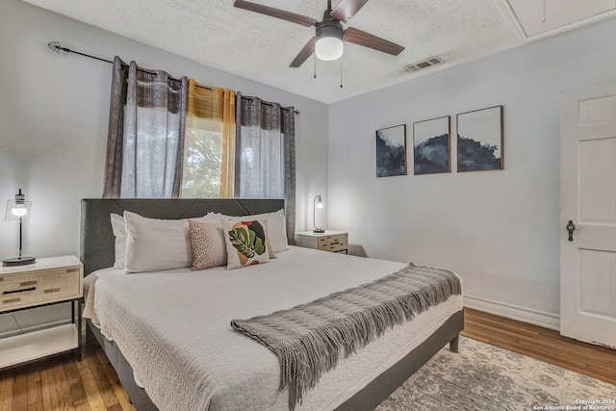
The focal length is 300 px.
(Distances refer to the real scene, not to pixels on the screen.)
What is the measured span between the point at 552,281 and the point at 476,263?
2.10 feet

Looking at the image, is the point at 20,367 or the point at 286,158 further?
the point at 286,158

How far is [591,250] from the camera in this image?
2402 millimetres

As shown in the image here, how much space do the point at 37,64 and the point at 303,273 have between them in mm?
2656

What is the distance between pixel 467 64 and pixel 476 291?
2462mm

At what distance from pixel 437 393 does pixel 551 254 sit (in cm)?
184

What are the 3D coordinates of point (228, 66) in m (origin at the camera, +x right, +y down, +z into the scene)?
(-0.89, -1.56, 3.33)

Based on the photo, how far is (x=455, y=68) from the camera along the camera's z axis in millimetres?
3314

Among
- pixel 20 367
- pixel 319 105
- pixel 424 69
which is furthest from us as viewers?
pixel 319 105

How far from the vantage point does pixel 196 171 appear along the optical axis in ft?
10.4

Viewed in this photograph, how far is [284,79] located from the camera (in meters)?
3.68

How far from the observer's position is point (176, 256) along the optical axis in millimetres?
2326

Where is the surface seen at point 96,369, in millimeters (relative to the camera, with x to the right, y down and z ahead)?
(-1467, 1136, 2059)

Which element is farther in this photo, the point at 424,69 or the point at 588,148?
the point at 424,69

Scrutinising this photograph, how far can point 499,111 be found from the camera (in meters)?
2.98

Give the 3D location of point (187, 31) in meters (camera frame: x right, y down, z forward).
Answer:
(-1.07, -1.55, 2.63)

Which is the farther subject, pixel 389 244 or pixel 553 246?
pixel 389 244

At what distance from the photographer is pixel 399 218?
12.5 ft

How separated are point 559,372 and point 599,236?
1128 mm

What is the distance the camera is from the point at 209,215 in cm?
295

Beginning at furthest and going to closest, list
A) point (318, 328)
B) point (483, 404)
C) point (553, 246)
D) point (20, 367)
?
point (553, 246) > point (20, 367) > point (483, 404) > point (318, 328)

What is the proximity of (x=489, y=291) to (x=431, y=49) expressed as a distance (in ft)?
8.34

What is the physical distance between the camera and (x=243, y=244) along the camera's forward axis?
246 cm
